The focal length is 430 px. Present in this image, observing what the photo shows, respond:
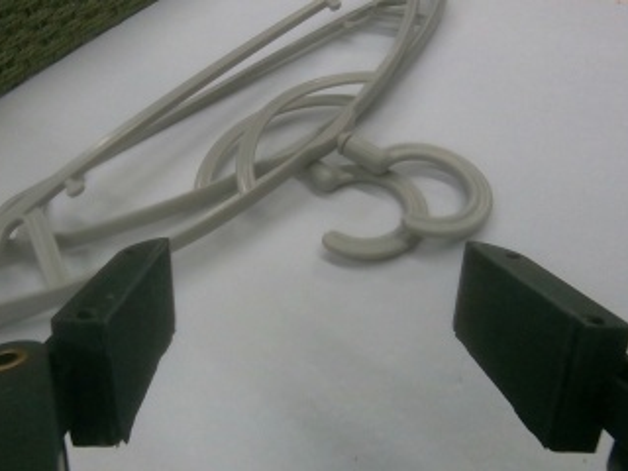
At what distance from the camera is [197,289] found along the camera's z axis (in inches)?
8.03

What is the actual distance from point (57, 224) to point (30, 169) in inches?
2.60

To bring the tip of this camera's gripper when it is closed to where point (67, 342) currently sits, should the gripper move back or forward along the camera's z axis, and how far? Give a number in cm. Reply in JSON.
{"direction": "back", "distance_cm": 4.9}

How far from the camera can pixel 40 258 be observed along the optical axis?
205mm

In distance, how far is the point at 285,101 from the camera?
0.889 ft

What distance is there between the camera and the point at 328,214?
22.7 centimetres

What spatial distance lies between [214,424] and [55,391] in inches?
4.68

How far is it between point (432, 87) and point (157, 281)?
253 mm

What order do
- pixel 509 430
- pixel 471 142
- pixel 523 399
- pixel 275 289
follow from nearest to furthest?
pixel 523 399 < pixel 509 430 < pixel 275 289 < pixel 471 142

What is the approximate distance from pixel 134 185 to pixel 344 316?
0.15 metres

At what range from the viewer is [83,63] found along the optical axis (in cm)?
35.8

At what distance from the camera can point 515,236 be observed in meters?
0.21

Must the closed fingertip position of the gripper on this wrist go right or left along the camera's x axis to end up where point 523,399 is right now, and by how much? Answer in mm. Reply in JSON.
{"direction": "right", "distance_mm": 40}

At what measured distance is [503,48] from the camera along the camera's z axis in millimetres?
310

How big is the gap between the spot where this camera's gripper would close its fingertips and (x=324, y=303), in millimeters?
86

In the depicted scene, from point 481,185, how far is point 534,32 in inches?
6.65

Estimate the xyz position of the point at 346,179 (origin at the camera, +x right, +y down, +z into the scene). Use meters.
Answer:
(0.017, -0.031, 0.238)

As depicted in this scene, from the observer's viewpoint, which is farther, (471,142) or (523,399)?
(471,142)

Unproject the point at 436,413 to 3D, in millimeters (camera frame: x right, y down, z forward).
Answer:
(45, 66, 163)

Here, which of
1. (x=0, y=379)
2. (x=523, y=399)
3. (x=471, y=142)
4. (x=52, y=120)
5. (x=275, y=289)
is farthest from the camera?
(x=52, y=120)

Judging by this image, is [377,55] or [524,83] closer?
[524,83]

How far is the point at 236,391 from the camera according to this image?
172 millimetres

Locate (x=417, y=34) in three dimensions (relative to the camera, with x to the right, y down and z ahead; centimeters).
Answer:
(7.5, -14.9, 32.2)

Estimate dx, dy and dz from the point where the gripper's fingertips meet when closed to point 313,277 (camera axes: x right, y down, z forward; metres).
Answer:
(0.000, 0.013, 0.091)

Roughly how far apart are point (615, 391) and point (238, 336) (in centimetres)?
14.3

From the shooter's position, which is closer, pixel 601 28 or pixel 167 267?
pixel 167 267

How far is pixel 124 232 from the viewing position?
230 mm
